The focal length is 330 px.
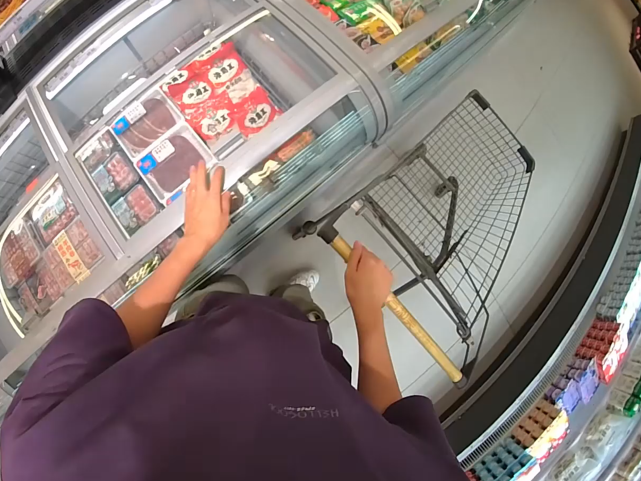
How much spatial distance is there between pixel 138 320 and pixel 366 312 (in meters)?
0.380

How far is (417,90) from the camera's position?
0.855m

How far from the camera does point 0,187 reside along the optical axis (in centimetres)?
69.9

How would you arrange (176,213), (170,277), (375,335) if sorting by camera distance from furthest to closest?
(176,213) > (375,335) > (170,277)

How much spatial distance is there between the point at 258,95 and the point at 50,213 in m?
0.871

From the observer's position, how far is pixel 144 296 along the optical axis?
429 millimetres

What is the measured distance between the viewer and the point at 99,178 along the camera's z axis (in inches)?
33.87

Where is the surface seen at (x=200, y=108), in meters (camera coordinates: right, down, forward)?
(-0.396, -0.445, 0.979)

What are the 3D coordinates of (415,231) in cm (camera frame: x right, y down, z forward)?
(36.2, -2.8, 120.1)

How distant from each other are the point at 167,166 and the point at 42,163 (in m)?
0.516

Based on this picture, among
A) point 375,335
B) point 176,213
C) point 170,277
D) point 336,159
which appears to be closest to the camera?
point 170,277

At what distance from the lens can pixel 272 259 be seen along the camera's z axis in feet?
4.912

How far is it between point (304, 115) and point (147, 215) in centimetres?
56.7

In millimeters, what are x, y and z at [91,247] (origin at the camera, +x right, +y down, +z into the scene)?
(-732, 38, 865)

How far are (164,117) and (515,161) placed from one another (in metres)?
1.274

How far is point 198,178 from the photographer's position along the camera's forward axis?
0.586 meters

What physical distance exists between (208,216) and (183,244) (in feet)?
0.225

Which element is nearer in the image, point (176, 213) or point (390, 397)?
point (390, 397)

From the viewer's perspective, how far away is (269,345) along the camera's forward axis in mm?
366

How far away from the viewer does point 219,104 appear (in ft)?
3.227

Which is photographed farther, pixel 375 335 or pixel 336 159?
pixel 336 159

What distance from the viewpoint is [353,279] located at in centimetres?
59.0
